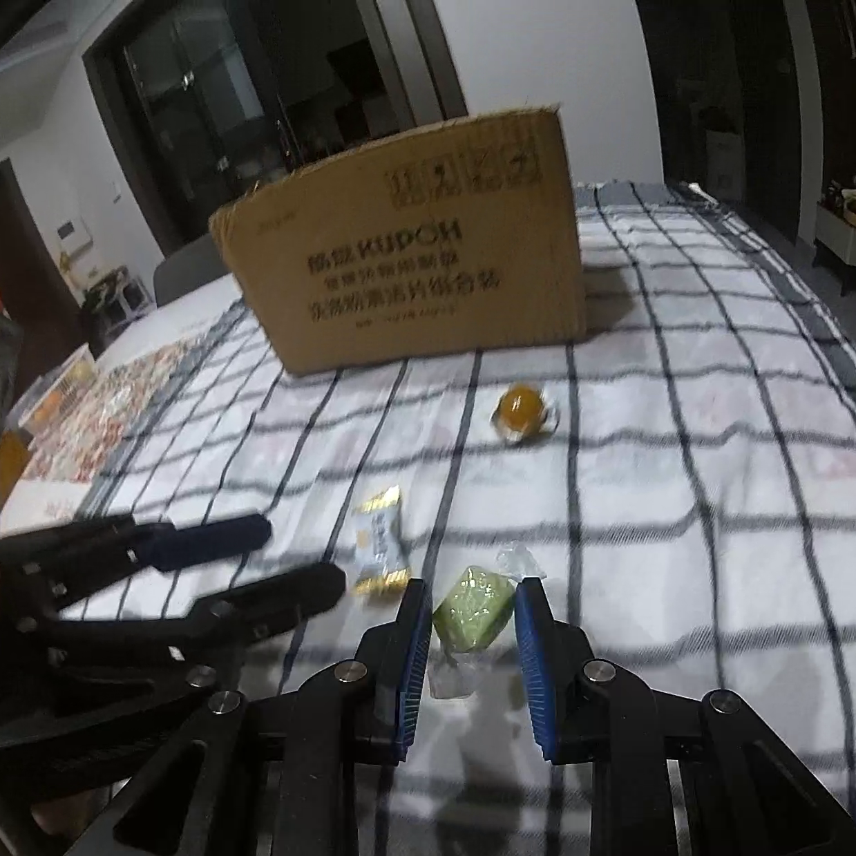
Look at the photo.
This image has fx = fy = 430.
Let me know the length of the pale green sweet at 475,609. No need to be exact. About 1 in
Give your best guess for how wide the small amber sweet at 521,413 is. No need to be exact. About 1 in
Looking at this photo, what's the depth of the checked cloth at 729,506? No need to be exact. About 7 in
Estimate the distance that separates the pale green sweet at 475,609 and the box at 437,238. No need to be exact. About 8 in
